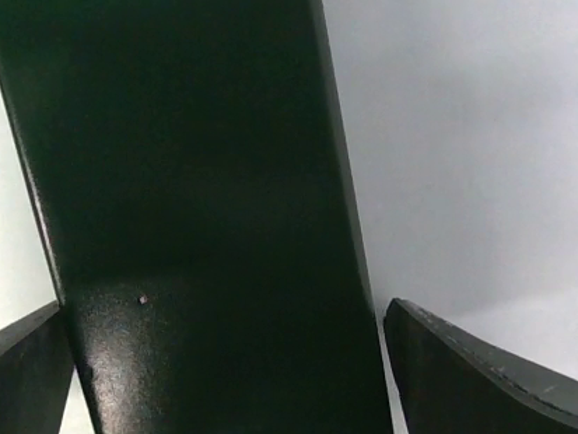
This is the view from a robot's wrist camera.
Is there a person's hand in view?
No, there isn't.
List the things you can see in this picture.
A dark oblong object, two dark gripper fingers, a pale surface
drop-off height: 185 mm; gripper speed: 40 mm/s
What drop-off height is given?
The drop-off height given is 185 mm.
Estimate depth: the spot at pixel 37,137. A rough figure will do.
0.11 metres
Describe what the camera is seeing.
A dark, nearly black oblong object with straight sides fills much of the left and middle of the view, lying at a slight tilt. Behind it is a plain pale grey surface, and dark gripper fingers reach in from the lower left and lower right. Light glints off the object's lower left part, where a tiny pale speck shows.
Depth reading at the spot at pixel 497,333? A rough figure will do.
0.16 metres
How far back from the lens is the case near 186,230? A rough figure will do.
0.12 metres
